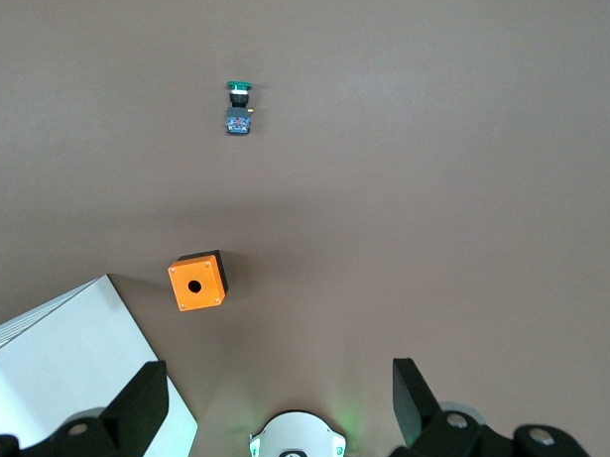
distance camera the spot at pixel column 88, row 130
627 millimeters

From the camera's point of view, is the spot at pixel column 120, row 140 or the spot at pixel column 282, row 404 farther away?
the spot at pixel column 282, row 404

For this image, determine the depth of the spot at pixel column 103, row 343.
597 millimeters

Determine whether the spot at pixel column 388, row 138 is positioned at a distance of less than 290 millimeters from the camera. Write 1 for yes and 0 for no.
0

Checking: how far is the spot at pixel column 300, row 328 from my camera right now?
710 millimeters

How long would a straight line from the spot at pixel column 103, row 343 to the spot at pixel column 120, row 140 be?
328 millimeters

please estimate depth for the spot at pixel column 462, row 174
637 millimeters

